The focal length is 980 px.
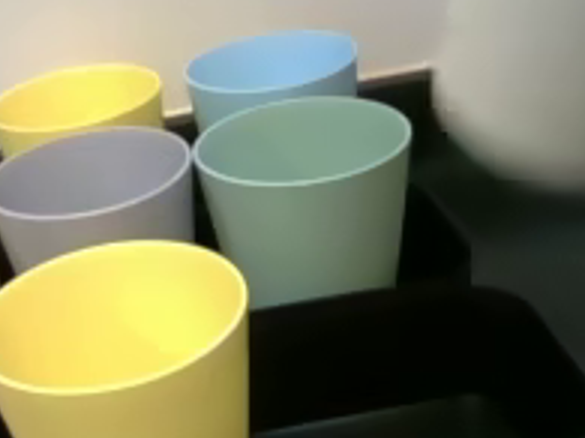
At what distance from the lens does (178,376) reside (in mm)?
231

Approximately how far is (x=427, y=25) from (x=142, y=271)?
263 mm

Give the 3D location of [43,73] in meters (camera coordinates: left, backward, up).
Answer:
(0.118, -0.460, 0.068)

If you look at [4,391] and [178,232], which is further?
[178,232]

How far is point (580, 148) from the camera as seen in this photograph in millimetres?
220

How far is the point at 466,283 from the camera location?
12.77 inches

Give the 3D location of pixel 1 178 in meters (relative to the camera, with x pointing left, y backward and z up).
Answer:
(0.105, -0.345, 0.014)

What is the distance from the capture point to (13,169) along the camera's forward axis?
1.146 feet

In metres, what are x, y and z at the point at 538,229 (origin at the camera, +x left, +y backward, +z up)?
(-0.107, -0.446, -0.006)

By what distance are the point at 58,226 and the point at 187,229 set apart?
0.158 feet

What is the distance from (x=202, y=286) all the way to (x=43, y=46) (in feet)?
0.74

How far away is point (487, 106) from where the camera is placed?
8.85 inches

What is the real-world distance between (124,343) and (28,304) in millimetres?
33

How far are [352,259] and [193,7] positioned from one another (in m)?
0.18

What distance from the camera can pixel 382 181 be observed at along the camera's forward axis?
325 millimetres

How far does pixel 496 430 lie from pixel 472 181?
18.9cm

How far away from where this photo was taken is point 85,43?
458mm

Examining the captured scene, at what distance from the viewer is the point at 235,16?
47.1 cm

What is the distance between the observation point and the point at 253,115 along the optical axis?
360mm

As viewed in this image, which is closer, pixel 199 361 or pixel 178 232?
pixel 199 361
